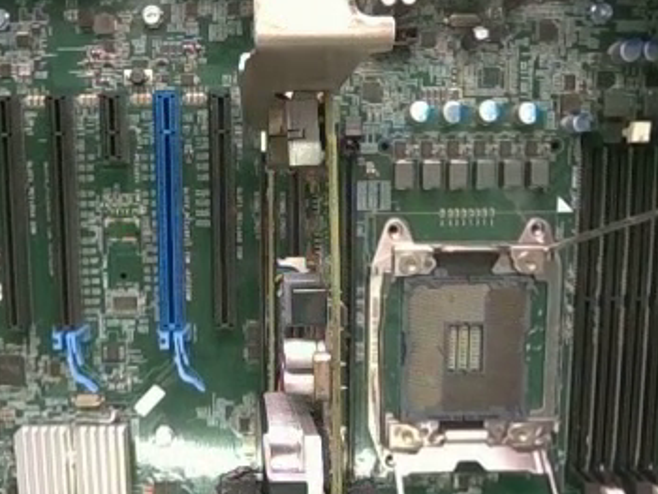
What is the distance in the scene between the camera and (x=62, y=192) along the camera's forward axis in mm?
279

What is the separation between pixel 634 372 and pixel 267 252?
156 mm

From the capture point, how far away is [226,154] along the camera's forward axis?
11.13 inches

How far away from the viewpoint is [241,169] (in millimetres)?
286

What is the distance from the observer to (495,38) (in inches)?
11.50

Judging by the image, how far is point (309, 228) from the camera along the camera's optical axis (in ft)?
0.940

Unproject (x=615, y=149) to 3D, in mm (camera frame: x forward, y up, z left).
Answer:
(295, 37, -108)

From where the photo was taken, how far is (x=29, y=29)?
10.79 inches

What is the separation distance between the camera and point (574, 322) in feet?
1.003

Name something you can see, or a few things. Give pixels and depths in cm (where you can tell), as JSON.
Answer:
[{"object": "bare metal-framed processor socket", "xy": [463, 339], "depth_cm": 30.0}, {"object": "green motherboard", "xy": [119, 325], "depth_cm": 28.7}, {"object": "gpu", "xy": [296, 466]}]

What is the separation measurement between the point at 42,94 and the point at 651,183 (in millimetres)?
238

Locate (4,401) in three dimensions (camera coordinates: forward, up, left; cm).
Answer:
(28.4, -6.2, 13.1)

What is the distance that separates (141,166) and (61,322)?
0.069 m

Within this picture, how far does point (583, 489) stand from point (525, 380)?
0.159 ft

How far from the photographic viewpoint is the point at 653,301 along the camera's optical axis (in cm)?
30.7

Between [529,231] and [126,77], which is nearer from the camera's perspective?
[126,77]
